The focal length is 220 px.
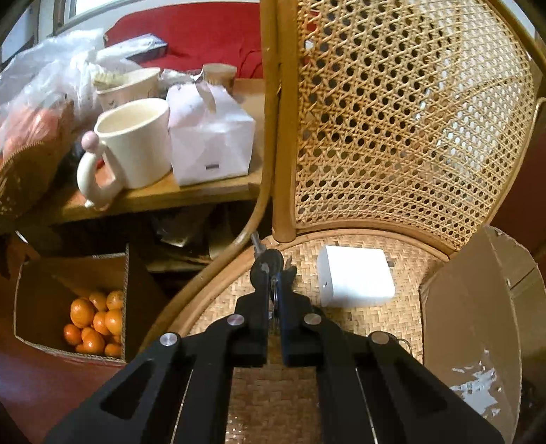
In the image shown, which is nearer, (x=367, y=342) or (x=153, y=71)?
(x=367, y=342)

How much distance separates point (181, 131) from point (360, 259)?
0.687 feet

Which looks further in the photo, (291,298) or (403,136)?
(403,136)

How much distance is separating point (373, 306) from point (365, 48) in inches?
8.94

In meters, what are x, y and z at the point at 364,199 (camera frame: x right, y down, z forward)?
(0.097, -0.024, 0.215)

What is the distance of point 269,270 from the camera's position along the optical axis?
142 mm

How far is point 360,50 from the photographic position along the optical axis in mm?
118

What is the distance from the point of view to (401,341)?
0.16 metres

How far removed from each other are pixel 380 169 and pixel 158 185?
0.25 meters

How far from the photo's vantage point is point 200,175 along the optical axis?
0.778ft

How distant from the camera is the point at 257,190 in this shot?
0.871 ft

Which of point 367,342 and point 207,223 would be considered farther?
point 207,223

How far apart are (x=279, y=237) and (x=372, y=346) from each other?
164 mm

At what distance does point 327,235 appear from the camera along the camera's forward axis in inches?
9.43

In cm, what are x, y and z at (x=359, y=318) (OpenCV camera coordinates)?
(7.8, 8.8, 17.3)

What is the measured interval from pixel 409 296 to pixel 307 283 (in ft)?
0.40

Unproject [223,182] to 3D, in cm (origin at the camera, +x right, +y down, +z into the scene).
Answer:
(-6.0, -4.8, 25.5)

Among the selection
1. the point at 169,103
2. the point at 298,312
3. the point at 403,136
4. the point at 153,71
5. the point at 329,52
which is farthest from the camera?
the point at 153,71

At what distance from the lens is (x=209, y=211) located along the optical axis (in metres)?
0.44

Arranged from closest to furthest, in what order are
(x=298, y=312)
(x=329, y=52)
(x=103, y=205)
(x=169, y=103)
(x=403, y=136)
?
(x=298, y=312)
(x=329, y=52)
(x=403, y=136)
(x=103, y=205)
(x=169, y=103)

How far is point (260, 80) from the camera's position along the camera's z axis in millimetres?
581

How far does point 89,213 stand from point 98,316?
1.178 feet

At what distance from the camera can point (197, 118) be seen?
193 mm
